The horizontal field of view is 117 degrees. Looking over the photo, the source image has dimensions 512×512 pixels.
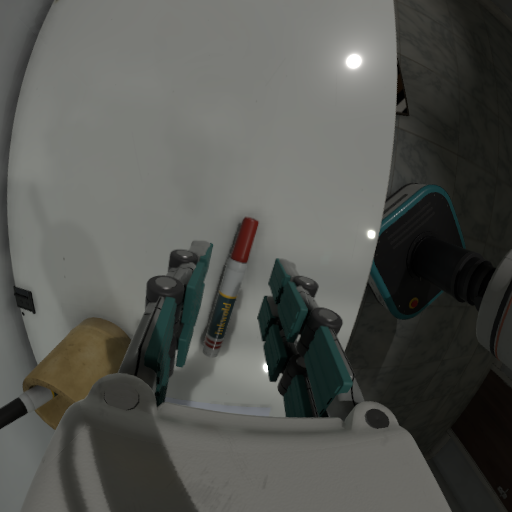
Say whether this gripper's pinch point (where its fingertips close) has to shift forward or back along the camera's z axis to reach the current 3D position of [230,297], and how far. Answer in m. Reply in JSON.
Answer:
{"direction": "forward", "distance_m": 0.067}

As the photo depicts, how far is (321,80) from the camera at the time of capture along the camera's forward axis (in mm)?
181

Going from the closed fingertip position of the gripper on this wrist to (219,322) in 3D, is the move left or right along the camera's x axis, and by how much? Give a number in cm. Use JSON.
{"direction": "left", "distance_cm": 2.1}

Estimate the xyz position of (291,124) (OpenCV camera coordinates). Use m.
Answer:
(0.030, -0.112, 0.192)

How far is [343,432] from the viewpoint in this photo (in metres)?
0.046

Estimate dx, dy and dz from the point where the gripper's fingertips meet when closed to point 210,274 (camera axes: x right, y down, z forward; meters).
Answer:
(-0.030, -0.008, 0.078)

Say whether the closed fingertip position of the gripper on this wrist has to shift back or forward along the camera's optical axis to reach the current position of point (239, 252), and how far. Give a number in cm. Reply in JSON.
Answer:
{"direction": "forward", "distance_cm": 5.8}

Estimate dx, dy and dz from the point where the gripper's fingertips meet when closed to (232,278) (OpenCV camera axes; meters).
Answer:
(-0.008, -0.006, 0.062)

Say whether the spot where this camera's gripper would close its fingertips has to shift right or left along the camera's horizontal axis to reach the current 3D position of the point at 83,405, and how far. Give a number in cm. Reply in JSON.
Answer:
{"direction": "left", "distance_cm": 2.2}

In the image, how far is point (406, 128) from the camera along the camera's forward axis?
860 millimetres

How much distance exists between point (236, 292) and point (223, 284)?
0.013m

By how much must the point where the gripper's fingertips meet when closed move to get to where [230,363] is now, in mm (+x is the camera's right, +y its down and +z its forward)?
(-16, 91, 107)

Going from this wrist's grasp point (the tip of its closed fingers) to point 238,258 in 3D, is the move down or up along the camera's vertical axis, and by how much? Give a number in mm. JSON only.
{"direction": "up", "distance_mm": 23}

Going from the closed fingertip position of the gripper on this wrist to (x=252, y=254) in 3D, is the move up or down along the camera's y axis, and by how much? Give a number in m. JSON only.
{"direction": "up", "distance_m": 0.026}

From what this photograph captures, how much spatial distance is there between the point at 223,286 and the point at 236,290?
0.038 feet

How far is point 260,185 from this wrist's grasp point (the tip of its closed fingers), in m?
0.104

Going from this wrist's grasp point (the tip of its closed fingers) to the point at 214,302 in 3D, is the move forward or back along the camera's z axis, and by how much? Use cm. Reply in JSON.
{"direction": "forward", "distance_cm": 8.6}

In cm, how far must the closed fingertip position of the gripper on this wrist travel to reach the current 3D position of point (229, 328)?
10.7

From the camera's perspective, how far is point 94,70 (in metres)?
0.162

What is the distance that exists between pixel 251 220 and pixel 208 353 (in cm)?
13.4
